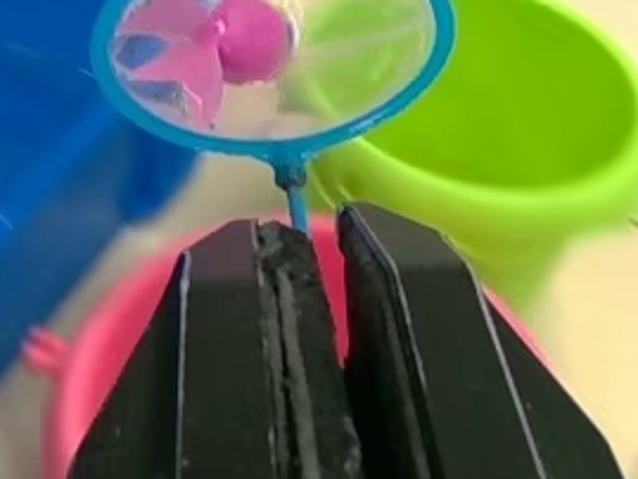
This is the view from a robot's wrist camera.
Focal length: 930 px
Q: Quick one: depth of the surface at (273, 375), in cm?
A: 6.6 centimeters.
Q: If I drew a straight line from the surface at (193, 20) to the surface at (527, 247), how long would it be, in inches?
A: 4.8 inches.
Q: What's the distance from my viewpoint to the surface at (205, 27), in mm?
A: 188 millimeters.
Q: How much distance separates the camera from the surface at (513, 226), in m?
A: 0.257 meters.
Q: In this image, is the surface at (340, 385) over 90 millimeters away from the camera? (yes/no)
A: No.
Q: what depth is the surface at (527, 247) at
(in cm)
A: 26.5 centimeters.
